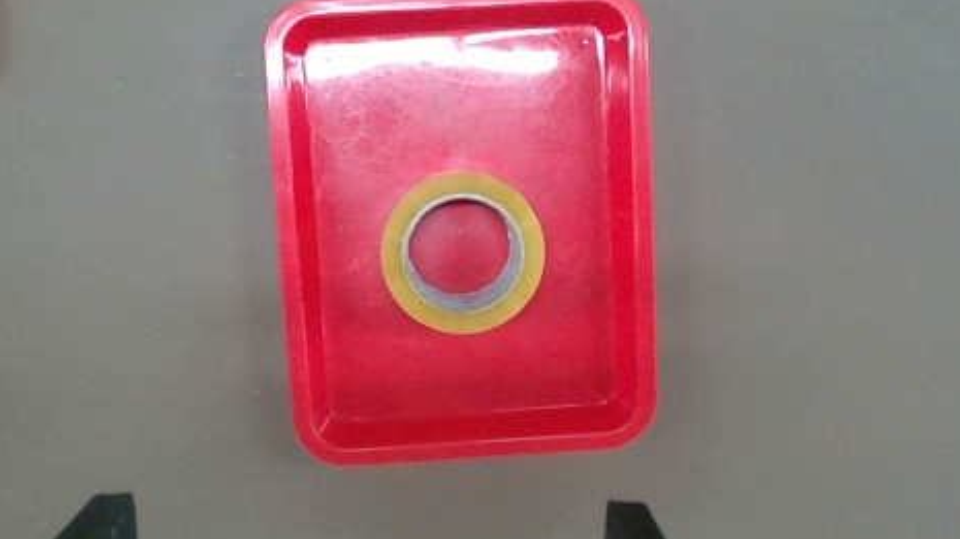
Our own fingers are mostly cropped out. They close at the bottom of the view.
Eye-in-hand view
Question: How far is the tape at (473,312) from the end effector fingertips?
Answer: 38.8 centimetres from the fingertips.

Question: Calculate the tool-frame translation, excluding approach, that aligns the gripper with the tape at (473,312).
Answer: It's 4.4 centimetres to the right and 4.3 centimetres down.

